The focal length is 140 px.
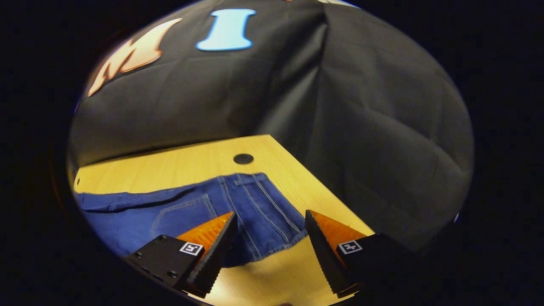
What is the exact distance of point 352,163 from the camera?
1.814 feet

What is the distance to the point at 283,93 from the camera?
47.6 cm

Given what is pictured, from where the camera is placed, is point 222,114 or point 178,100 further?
point 222,114

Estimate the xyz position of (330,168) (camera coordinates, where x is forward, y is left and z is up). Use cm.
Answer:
(65.9, -30.2, -7.5)

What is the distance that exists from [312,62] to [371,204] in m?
0.79

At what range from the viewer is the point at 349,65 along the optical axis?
373mm

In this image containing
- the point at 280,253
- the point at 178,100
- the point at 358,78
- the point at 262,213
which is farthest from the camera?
the point at 358,78

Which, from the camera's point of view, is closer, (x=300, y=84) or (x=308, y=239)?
(x=308, y=239)

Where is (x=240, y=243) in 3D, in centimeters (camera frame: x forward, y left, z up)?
(14.4, 4.3, -13.3)

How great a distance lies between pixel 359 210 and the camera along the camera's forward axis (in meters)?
0.55

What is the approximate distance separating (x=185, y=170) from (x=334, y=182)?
0.68 m

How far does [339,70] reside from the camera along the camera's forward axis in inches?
16.57

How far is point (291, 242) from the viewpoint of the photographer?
5.97 inches

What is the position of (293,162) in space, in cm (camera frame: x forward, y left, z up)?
(36.6, -5.6, -2.0)

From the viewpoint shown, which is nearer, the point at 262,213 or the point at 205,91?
the point at 262,213

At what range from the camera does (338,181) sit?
63.3 cm

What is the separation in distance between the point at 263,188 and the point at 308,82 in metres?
0.53

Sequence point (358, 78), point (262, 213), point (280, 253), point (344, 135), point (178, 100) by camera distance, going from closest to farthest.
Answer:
point (280, 253) → point (262, 213) → point (178, 100) → point (358, 78) → point (344, 135)

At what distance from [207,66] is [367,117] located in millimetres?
598

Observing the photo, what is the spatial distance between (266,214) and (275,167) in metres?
0.16

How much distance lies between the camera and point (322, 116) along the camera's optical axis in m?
0.59

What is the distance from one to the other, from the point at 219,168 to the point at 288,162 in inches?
7.21

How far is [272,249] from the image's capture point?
0.457ft
